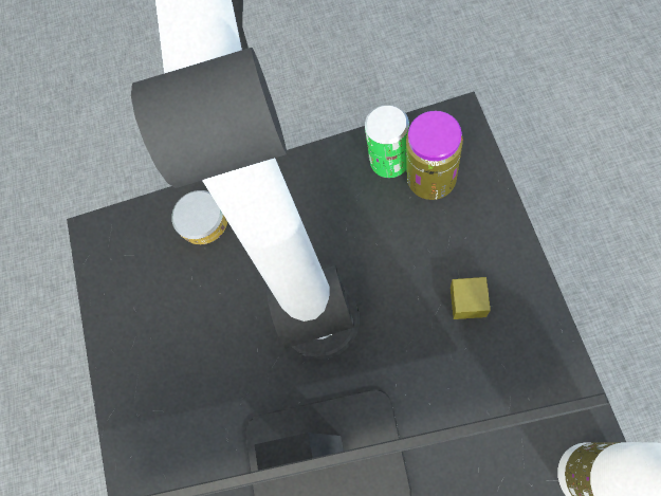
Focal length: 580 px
Estimate how far the monitor at pixel (314, 489) lies from the bottle at pixel (636, 484) in the physical scene. (in centimetres) Digits only.
43.2
Given 140 cm, is the can at pixel (387, 140) nearer the camera than that? Write 1 for yes and 0 for no.
1
If I drew a straight line from pixel (206, 96) to the can at pixel (387, 140), how long would it be, in centimetres? Digits only.
43.6
